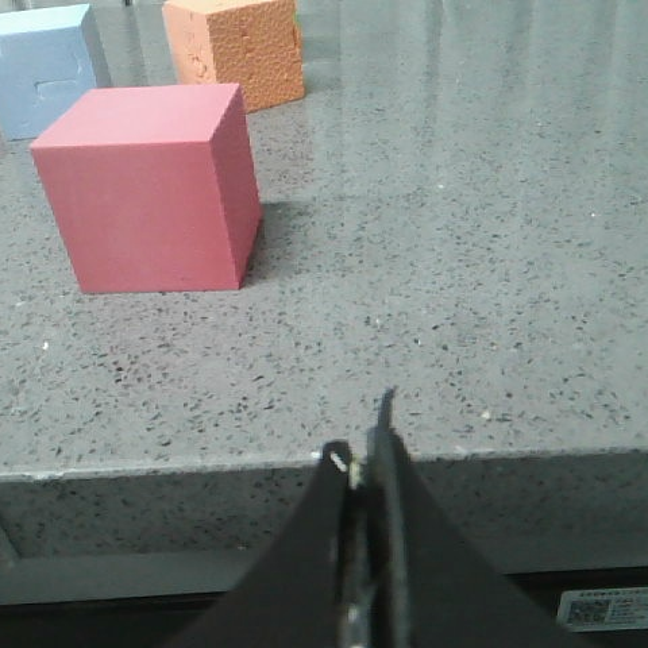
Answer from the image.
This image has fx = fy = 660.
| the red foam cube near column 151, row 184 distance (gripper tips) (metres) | 0.154 |
